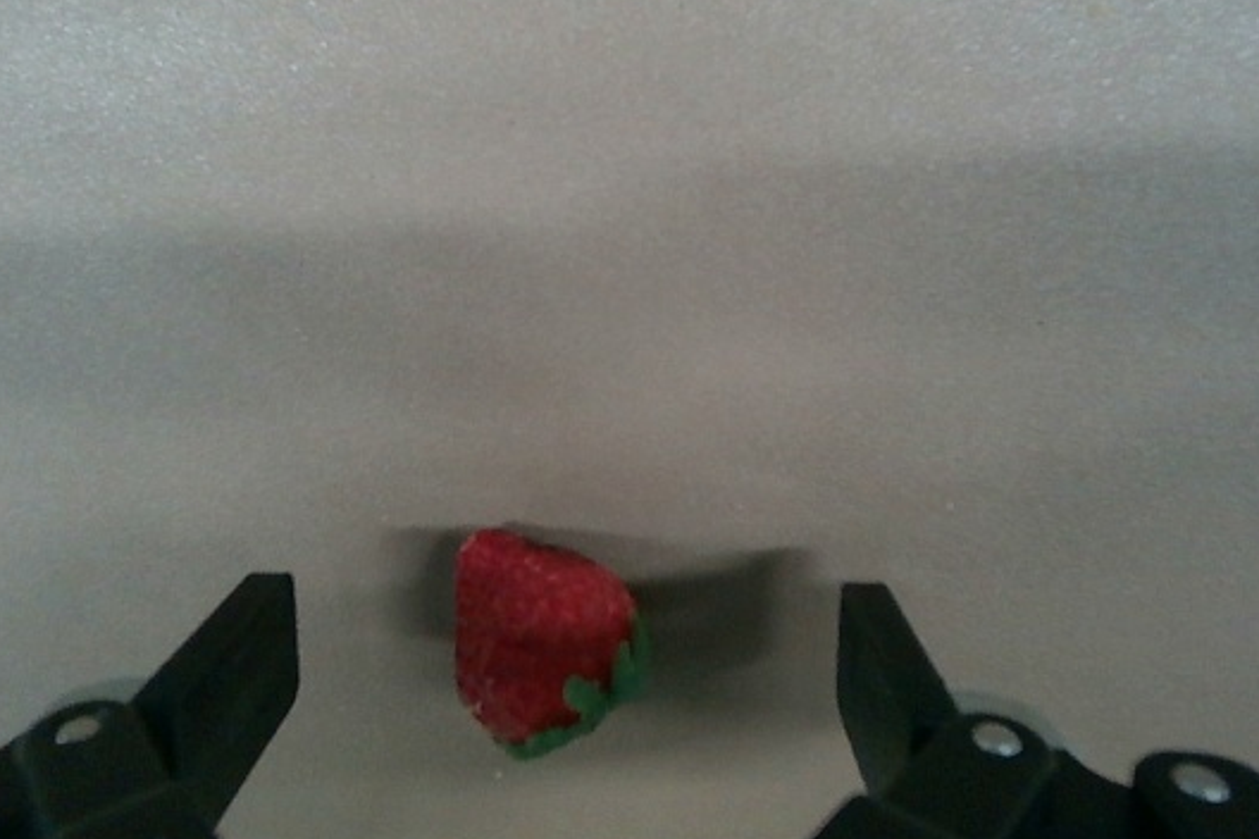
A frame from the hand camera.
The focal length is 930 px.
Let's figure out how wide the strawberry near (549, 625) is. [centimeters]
3.1 cm
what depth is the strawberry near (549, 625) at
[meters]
0.147 m
